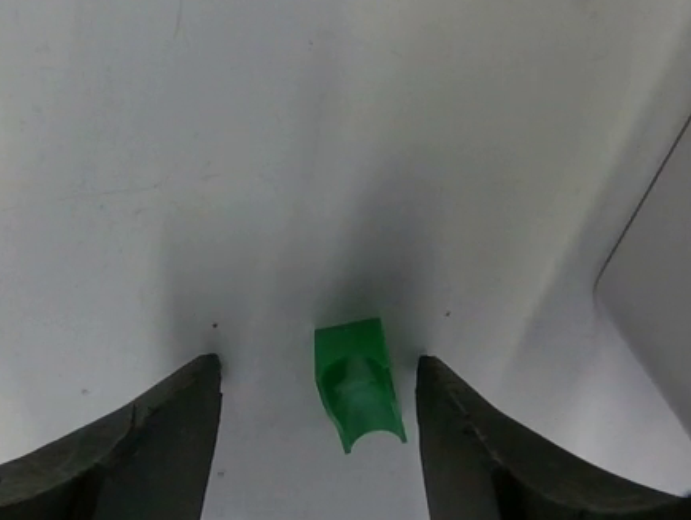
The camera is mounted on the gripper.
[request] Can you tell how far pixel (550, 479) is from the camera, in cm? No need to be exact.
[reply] About 8 centimetres
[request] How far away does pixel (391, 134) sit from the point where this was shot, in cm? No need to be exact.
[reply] About 13 centimetres
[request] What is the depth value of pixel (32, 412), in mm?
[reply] About 153 millimetres
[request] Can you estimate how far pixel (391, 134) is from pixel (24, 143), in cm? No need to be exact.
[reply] About 7 centimetres
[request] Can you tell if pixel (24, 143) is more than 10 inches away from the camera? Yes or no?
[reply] No
